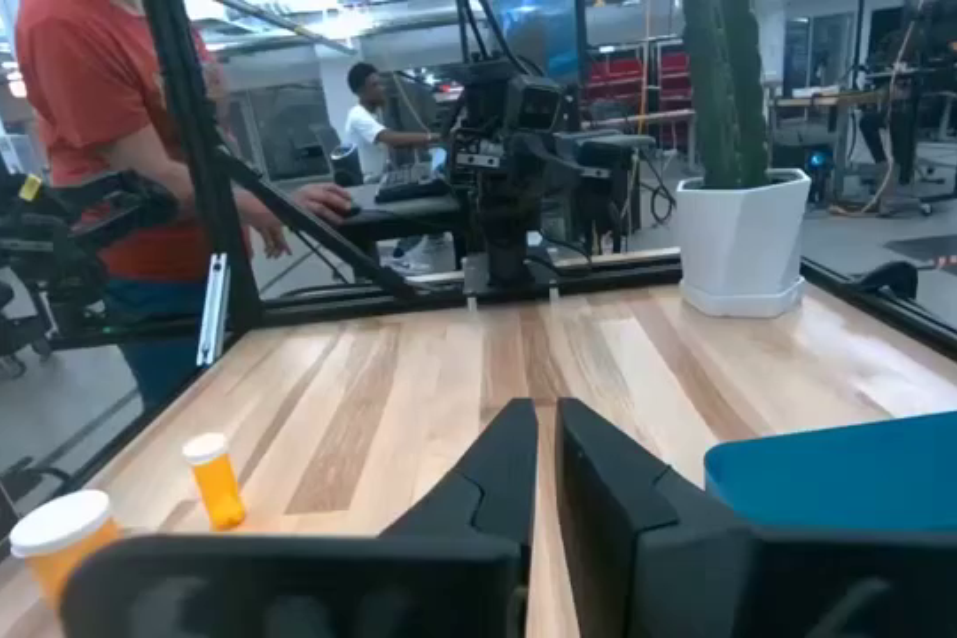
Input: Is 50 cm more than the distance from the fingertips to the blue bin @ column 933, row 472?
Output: Yes.
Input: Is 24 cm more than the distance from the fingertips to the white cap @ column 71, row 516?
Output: No.
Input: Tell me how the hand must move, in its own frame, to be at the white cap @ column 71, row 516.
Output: 24.0 cm to the left; 15.5 cm down; 15.8 cm forward.
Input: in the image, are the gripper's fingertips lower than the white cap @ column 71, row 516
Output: No.
